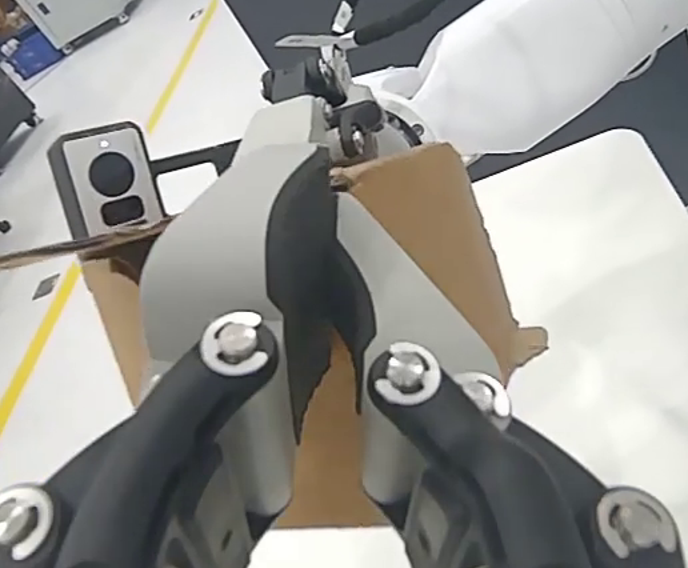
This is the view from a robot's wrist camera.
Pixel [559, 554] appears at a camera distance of 68 millimeters.
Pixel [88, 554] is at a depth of 66 millimeters.
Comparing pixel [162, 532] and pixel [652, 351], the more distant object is pixel [652, 351].
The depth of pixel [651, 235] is 576 millimeters.
